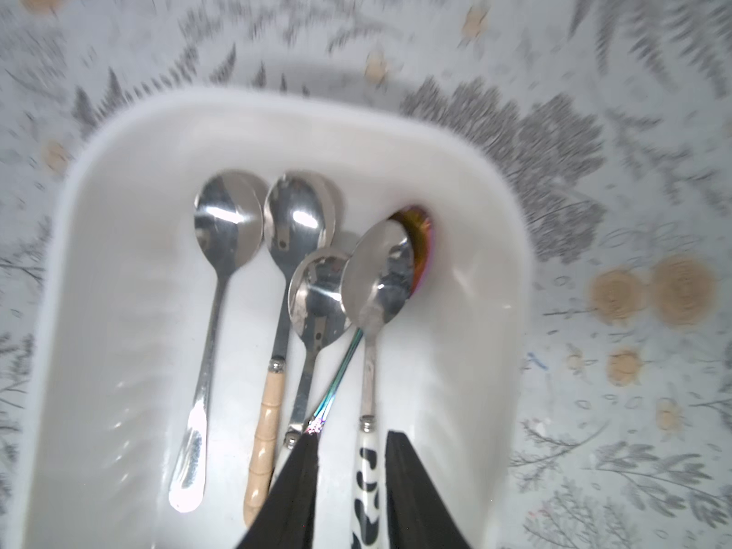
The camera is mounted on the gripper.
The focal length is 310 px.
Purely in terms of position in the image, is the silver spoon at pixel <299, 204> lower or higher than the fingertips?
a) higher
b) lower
a)

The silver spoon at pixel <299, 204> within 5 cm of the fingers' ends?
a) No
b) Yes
a)

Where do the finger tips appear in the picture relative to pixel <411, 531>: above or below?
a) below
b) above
b)

